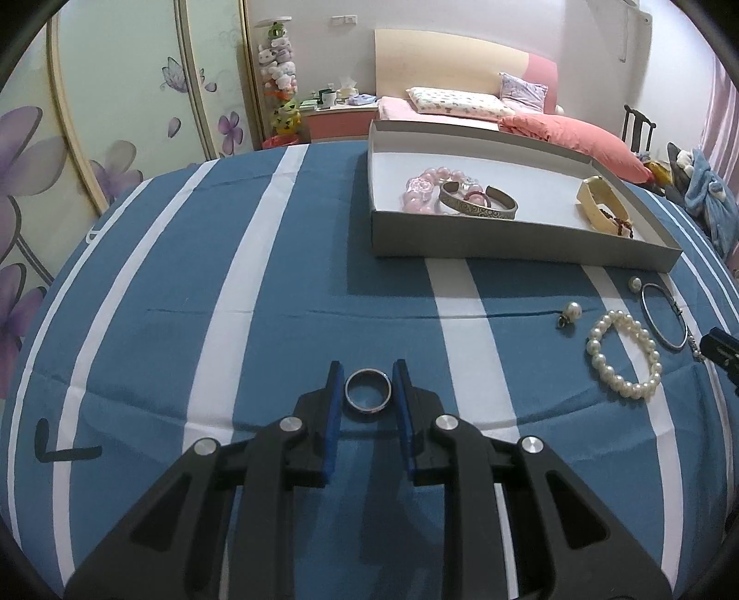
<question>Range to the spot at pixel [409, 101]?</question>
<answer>The range from the camera to the spot at pixel [409, 101] is 155.7 centimeters.</answer>
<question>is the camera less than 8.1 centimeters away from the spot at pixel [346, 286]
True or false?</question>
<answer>false</answer>
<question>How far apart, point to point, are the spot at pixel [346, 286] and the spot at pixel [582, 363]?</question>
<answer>Between the spot at pixel [346, 286] and the spot at pixel [582, 363], the distance is 14.7 centimeters.</answer>
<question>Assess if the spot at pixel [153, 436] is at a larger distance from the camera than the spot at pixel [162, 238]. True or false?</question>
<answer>false</answer>
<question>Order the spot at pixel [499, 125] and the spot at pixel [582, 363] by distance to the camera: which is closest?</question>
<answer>In the comparison between the spot at pixel [499, 125] and the spot at pixel [582, 363], the closer to the camera is the spot at pixel [582, 363].</answer>
